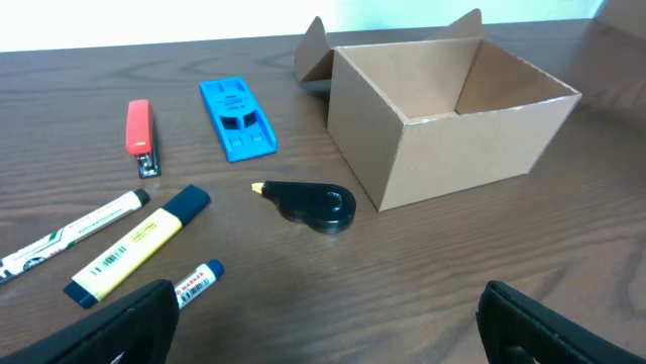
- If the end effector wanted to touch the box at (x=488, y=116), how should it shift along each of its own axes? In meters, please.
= right: 0.134, then up: 0.003, then forward: 0.194
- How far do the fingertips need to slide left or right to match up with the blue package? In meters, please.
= left: 0.092
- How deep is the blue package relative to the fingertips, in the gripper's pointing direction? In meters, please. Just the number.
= 0.271
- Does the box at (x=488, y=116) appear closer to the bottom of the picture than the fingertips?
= no
